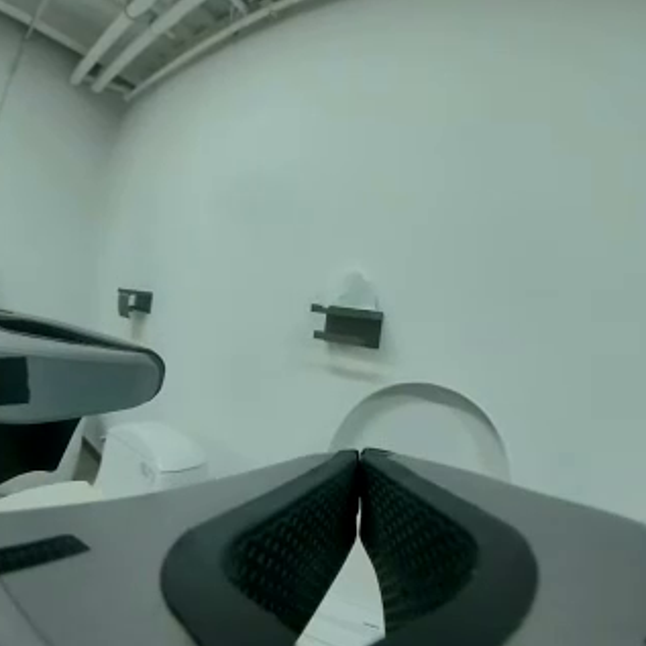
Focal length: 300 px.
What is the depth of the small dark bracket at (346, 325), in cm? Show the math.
Physical span ≈ 15.3 cm
Edge pixels: (325, 323), (379, 330)
Apparent span = √((379 − 325)² + (330 − 323)²) = 54 px
Distance = focal length × physical span / apparent span = 300 × 15.3 / 54 = 85.0 cm
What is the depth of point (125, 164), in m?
1.70
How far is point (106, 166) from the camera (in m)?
1.85
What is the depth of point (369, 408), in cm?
58.7
